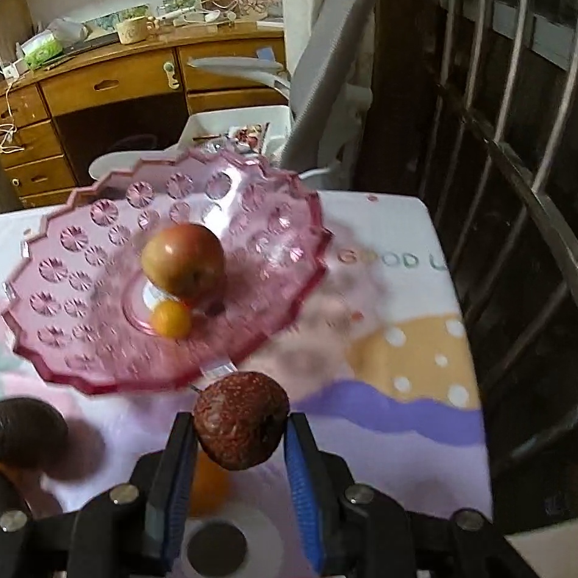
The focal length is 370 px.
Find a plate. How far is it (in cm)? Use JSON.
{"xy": [68, 285], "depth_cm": 32.0}
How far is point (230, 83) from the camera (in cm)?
91.2
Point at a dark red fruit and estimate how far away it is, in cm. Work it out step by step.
Pixel: (240, 420)
Edges: (224, 375), (263, 462)
Apparent size = sqrt((263 - 224)**2 + (462 - 375)**2) = 95 px
Real size ~ 3.0 cm
Distance from the camera = focal length * real size / apparent size = 370 * 3.0 / 95 = 11.7 cm
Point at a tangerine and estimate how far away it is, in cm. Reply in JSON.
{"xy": [206, 484], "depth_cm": 20.7}
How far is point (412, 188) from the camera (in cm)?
75.9
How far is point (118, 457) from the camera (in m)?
0.253
